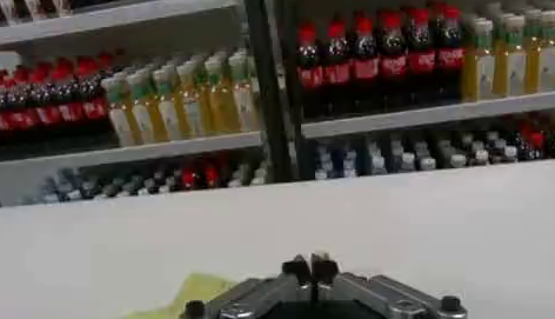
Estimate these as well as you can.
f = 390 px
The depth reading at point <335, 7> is 1218 mm.
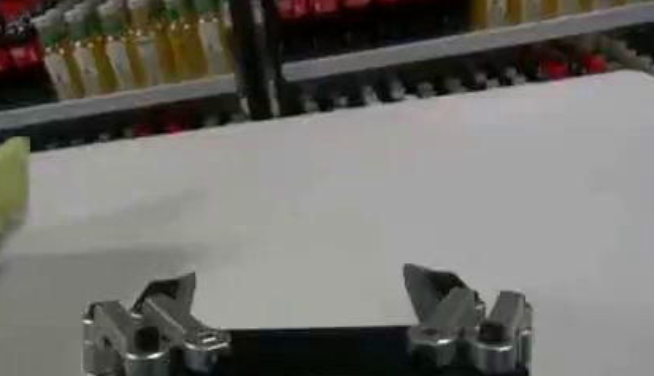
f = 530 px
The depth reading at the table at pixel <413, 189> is 482 mm.
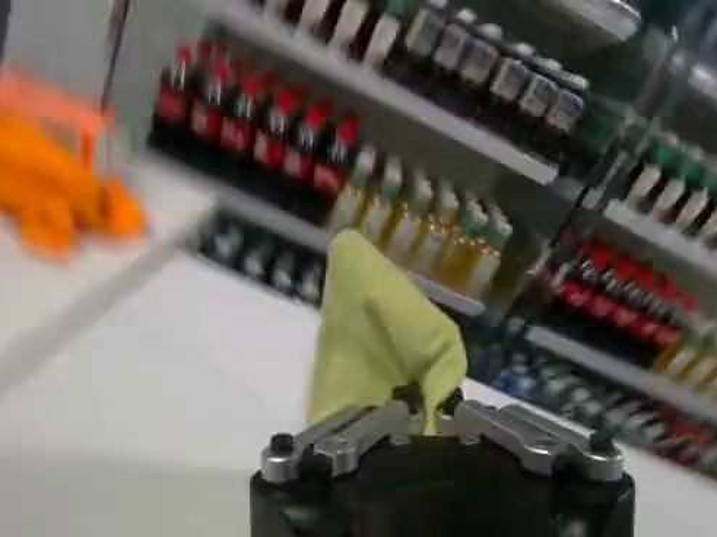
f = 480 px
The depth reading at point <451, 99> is 1071 mm.
